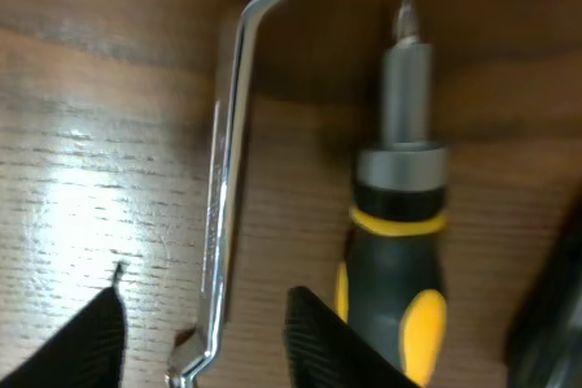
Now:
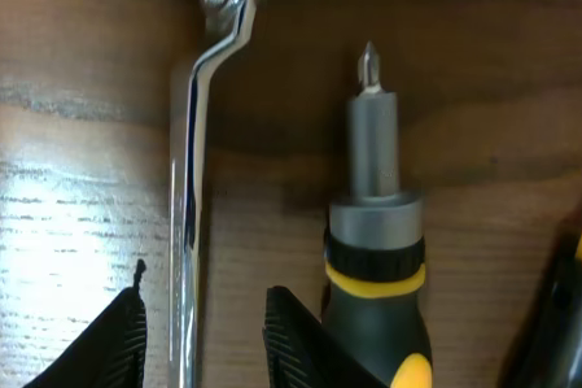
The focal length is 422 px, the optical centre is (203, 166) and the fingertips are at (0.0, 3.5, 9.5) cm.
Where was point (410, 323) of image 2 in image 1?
[427, 261]
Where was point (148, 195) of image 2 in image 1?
[190, 136]
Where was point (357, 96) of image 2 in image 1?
[392, 47]
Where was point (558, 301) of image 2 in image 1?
[569, 254]
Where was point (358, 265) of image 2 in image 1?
[382, 205]
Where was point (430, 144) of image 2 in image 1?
[457, 99]
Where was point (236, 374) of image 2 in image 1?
[260, 311]
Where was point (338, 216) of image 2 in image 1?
[367, 159]
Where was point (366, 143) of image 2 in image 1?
[397, 91]
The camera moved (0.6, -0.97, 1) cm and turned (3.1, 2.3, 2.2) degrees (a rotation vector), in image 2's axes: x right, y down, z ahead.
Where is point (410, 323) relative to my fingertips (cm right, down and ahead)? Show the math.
Same point in image 1: (427, 261)
Lens distortion: small
With the camera's turn undone = (427, 261) rotated by (-3.1, -2.3, -2.2) degrees = (412, 275)
Shift in y = 275 - 323 = -48 px
Pixels from centre = 275 - 166 = 109 px
Depth = (focal length * move down - pixels from centre * move ahead) / shift = (422 * (-0.97) - 109 * 1) / (-48) = (-409.34 - 109) / (-48) = -518.34 / (-48) = 10.8 cm
Right of the camera = (x - centre x) * depth / focal length = (410 - 203) * 10.8 / 422 = 5.3 cm
Down from the camera = (y - centre y) * depth / focal length = (323 - 166) * 10.8 / 422 = 4.0 cm
Offset = (right, down, depth) - fingertips = (5.3, 4.0, 10.8) - (0.0, 3.5, 9.5) = (5.3, 0.5, 1.3) cm
If I closed now, would that point be between the fingertips? no
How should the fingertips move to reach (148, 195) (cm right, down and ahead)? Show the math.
Same point in image 1: (190, 136)
Lens distortion: small
With the camera's turn undone = (190, 136) rotated by (-3.1, -2.3, -2.2) degrees = (172, 160)
Shift in y = 160 - 195 = -35 px
Pixels from centre = 160 - 166 = -6 px
Depth = (focal length * move down - pixels from centre * move ahead) / shift = (422 * (-0.97) - (-6) * 1) / (-35) = (-409.34 - (-6)) / (-35) = -403.34 / (-35) = 11.5 cm
Right of the camera = (x - centre x) * depth / focal length = (148 - 203) * 11.5 / 422 = -1.5 cm
Down from the camera = (y - centre y) * depth / focal length = (195 - 166) * 11.5 / 422 = 0.8 cm
Offset = (right, down, depth) - fingertips = (-1.5, 0.8, 11.5) - (0.0, 3.5, 9.5) = (-1.5, -2.7, 2.0) cm
If I closed now, would that point be between the fingertips? no
